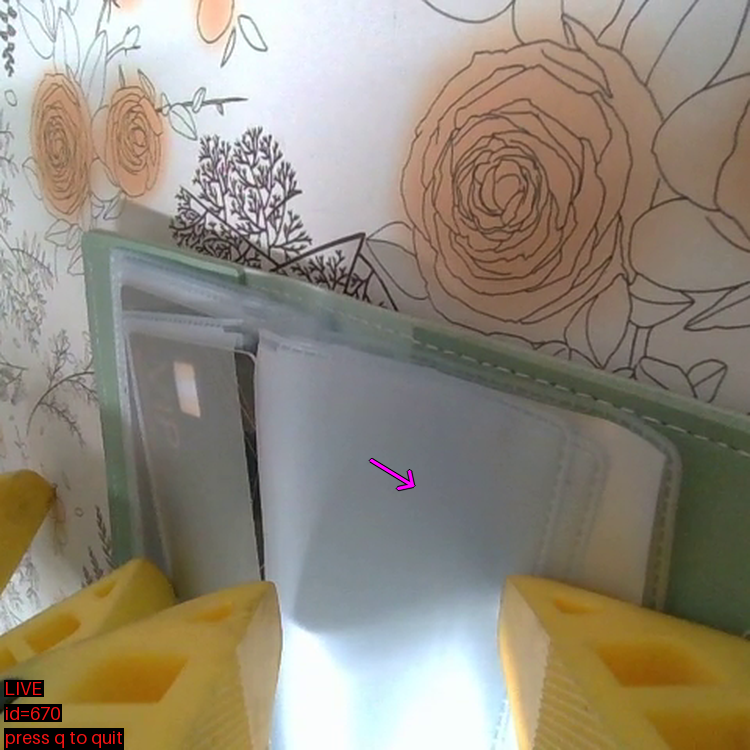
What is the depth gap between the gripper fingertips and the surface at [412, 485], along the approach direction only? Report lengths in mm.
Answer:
13 mm.
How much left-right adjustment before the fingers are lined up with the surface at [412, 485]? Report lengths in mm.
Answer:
Right 3 mm.
